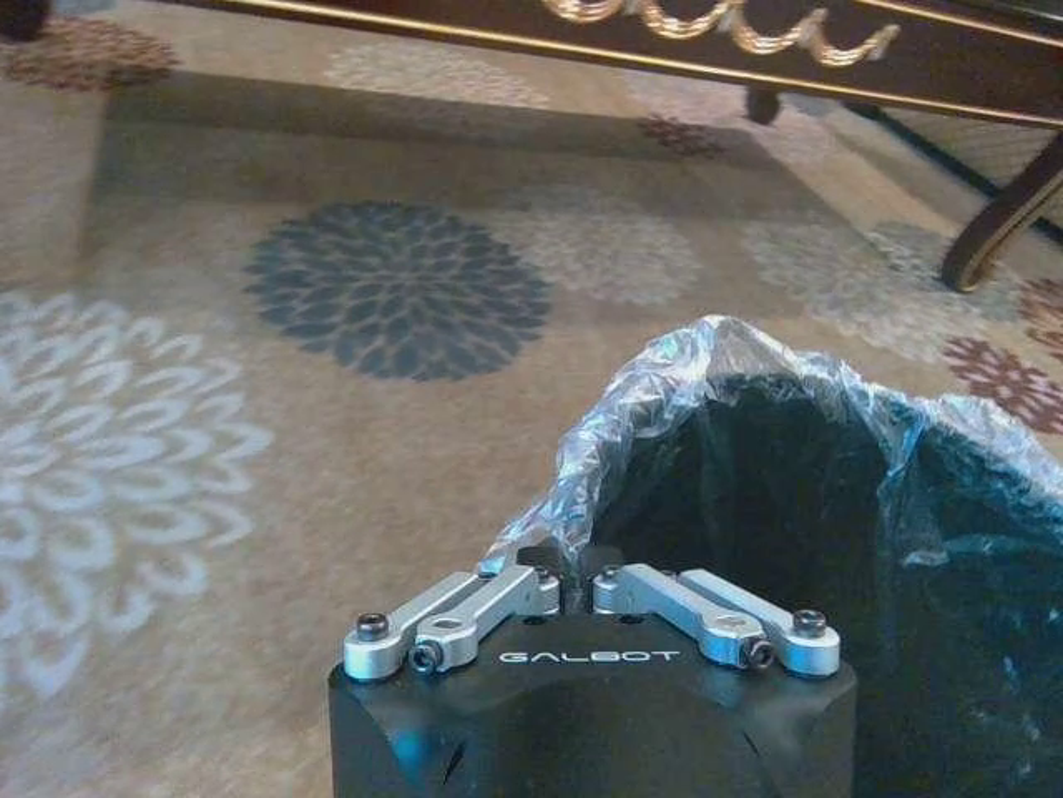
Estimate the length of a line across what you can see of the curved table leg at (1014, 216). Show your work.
True size ≈ 7.3 cm
Endpoints: (994, 200), (1026, 226)
Apparent size = √((1026 - 994)² + (226 - 200)²) = 41 px
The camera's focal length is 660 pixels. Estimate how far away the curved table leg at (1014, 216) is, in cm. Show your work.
Distance from the camera = focal length · true size / apparent size = 660 · 7.3 / 41 = 117.5 cm
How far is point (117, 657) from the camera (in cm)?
45.4
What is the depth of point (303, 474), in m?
0.597
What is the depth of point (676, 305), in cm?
94.9
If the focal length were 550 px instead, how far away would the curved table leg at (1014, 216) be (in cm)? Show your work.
Distance from the camera = focal length · true size / apparent size = 550 · 7.3 / 41 = 97.9 cm
